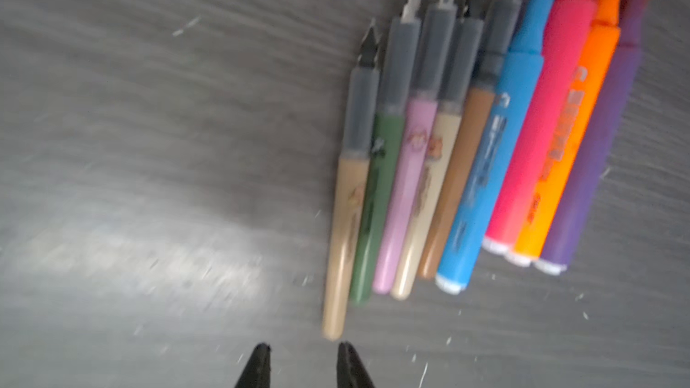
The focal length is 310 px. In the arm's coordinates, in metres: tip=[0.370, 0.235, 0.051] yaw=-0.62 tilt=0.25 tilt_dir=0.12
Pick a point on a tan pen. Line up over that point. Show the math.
Tan pen: at (367, 72)
Spot straight below the gripper: (294, 273)
Error right in the image ≈ 0.026 m
Error up in the image ≈ 0.080 m
Image right, in the arm's axes = (cos(yaw), sin(yaw)) = (cos(-0.62), sin(-0.62)) = (0.814, -0.581)
Image up, in the arm's axes = (-sin(yaw), cos(yaw)) = (0.581, 0.814)
Move = error right × image right + error up × image up = 0.026 × (0.814, -0.581) + 0.080 × (0.581, 0.814) = (0.068, 0.050) m
Goal = tip + move = (0.370, 0.235) + (0.068, 0.050) = (0.438, 0.285) m
Distance to move = √(0.068² + 0.050²) = 0.084 m
Lined up before the move (within 0.02 m)? 0.084 ≥ 0.02, so no
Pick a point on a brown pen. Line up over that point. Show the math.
Brown pen: at (504, 12)
Spot straight below the gripper: (294, 273)
Error right in the image ≈ 0.078 m
Error up in the image ≈ 0.100 m
Image right, in the arm's axes = (cos(yaw), sin(yaw)) = (cos(-0.62), sin(-0.62)) = (0.814, -0.581)
Image up, in the arm's axes = (-sin(yaw), cos(yaw)) = (0.581, 0.814)
Move = error right × image right + error up × image up = 0.078 × (0.814, -0.581) + 0.100 × (0.581, 0.814) = (0.122, 0.036) m
Goal = tip + move = (0.370, 0.235) + (0.122, 0.036) = (0.492, 0.271) m
Distance to move = √(0.122² + 0.036²) = 0.127 m
Lined up before the move (within 0.02 m)? 0.127 ≥ 0.02, so no
